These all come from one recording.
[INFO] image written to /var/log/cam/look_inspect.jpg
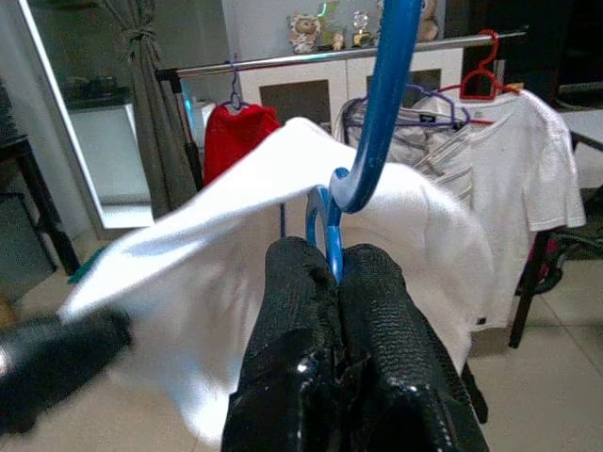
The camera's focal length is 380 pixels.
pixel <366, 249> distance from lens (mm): 85
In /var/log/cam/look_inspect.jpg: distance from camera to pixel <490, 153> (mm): 755
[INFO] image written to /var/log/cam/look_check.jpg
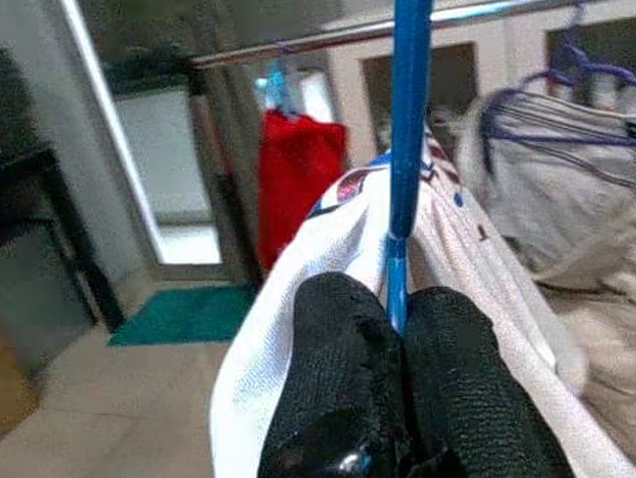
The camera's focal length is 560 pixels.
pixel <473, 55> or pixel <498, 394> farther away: pixel <473, 55>
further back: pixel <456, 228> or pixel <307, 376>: pixel <456, 228>
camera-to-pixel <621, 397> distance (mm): 598
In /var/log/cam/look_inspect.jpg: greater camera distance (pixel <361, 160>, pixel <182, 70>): pixel <182, 70>
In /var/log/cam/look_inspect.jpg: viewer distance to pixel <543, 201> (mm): 749
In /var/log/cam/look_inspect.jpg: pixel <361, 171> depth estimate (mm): 67
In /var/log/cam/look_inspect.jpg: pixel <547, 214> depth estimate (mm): 747
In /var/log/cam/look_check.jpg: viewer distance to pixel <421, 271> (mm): 124
